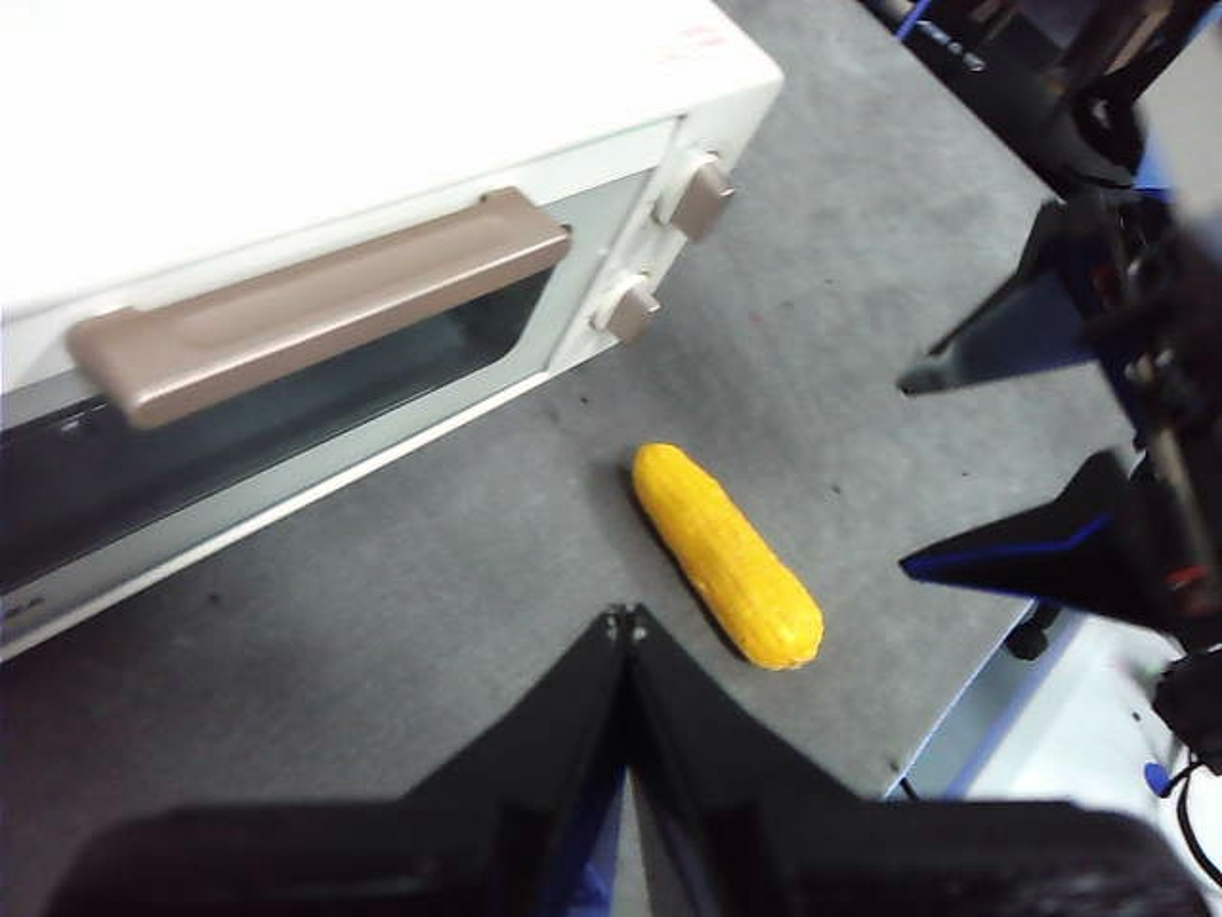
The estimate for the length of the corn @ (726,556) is 14 centimetres.
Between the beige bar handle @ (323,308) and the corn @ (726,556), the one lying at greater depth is the corn.
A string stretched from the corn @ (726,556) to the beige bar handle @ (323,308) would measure 26 centimetres.
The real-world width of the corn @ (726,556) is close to 4 centimetres.
